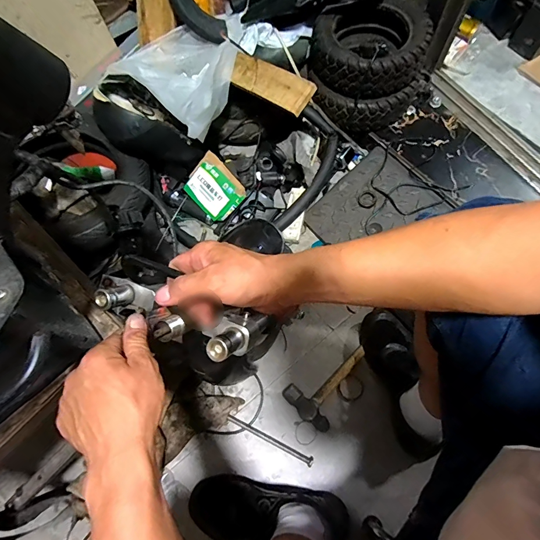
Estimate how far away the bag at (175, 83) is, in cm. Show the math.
Edge pixels: (110, 65), (213, 120)
Real size: about 26.3 cm
Apparent size = sqrt((213 - 110)^2 + (120 - 65)^2) = 117 px
Focal length: about 360 px
Depth = focal length * real size / apparent size = 360 * 26.3 / 117 = 80.9 cm
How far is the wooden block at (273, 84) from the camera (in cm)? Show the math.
Edge pixels: (234, 62), (310, 101)
Real size: about 18.1 cm
Apparent size = sqrt((310 - 234)^2 + (101 - 62)^2) = 85 px
Depth = focal length * real size / apparent size = 360 * 18.1 / 85 = 76.7 cm
